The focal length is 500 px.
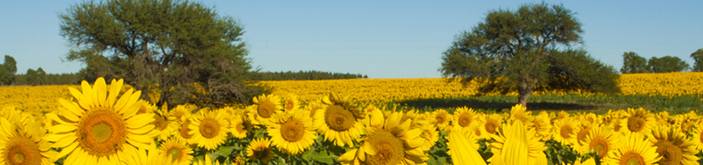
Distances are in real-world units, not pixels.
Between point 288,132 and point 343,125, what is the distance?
0.83 meters

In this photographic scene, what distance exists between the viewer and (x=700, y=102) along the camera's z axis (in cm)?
2884

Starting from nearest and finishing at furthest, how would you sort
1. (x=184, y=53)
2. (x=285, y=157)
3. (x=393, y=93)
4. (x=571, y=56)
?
1. (x=285, y=157)
2. (x=184, y=53)
3. (x=571, y=56)
4. (x=393, y=93)

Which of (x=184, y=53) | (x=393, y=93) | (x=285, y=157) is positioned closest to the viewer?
(x=285, y=157)

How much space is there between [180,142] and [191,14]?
19.5m

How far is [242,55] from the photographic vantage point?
23.1m

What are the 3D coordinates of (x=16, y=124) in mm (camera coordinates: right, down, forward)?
(-1288, 162, 2015)

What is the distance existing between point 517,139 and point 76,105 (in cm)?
163

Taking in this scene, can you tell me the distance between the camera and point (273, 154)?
379 cm

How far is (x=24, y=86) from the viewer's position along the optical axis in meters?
48.9

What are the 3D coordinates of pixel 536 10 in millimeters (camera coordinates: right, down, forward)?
(11062, -4315, 28828)

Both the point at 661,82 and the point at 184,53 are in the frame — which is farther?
the point at 661,82

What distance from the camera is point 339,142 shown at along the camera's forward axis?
3.10 m

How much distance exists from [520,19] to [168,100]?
763 inches

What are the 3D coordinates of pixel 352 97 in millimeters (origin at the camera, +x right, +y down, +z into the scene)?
(113, 1198, 39897)

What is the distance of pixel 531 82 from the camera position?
27.7 meters

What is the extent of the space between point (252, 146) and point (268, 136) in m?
0.81

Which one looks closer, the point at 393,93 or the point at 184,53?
the point at 184,53

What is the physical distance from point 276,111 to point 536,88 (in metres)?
27.4

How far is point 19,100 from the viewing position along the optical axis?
110 ft

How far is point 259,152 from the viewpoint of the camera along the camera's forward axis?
365cm

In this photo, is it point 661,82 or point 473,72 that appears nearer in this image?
point 473,72

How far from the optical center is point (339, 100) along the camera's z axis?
10.9 ft
